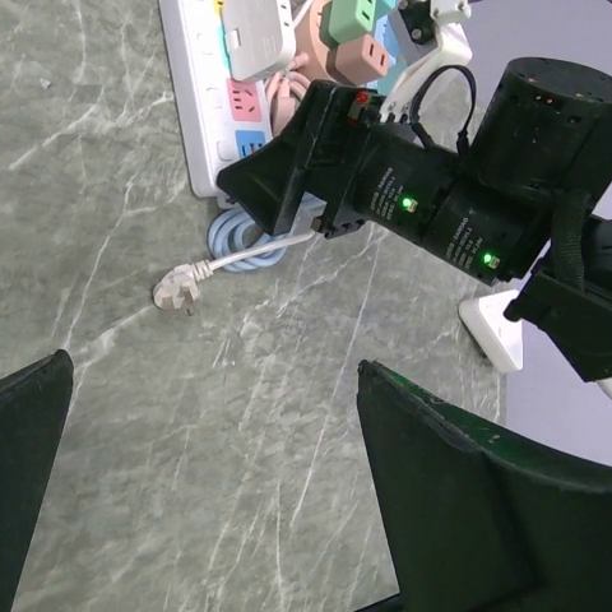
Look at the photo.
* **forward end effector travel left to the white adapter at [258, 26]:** 0.32 metres
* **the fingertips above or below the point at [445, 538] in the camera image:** Above
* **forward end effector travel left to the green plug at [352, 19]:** 0.41 metres
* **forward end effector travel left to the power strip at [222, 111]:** 0.29 metres
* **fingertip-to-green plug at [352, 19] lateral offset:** Right by 0.11 metres
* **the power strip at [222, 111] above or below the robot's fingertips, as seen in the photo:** Above
